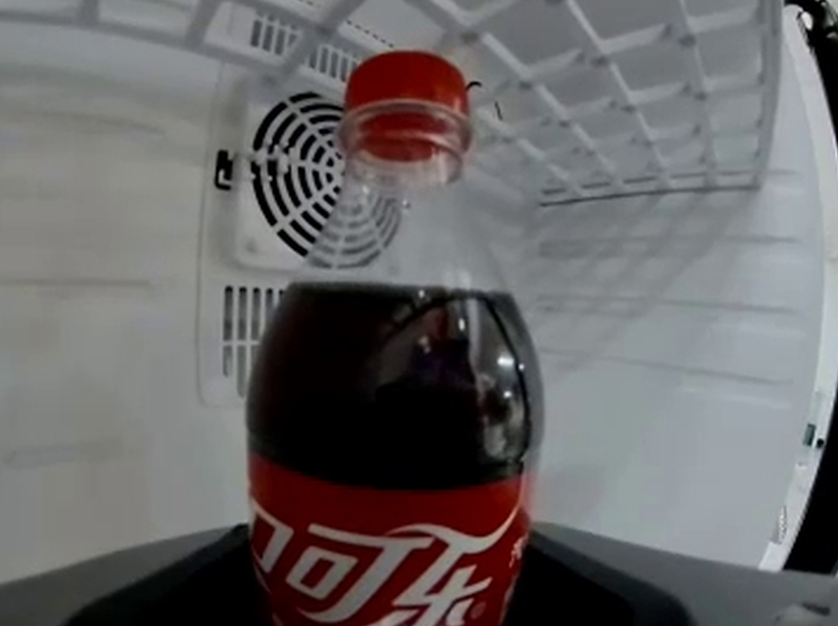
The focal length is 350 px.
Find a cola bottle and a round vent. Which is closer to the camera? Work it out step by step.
Cola bottle: at (393, 406), depth ~ 4.6 cm
Round vent: at (299, 165), depth ~ 13.4 cm
Depths: 4.6 < 13.4
Closer: cola bottle
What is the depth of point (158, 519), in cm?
12.3
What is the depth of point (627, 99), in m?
0.106
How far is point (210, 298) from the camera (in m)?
0.129
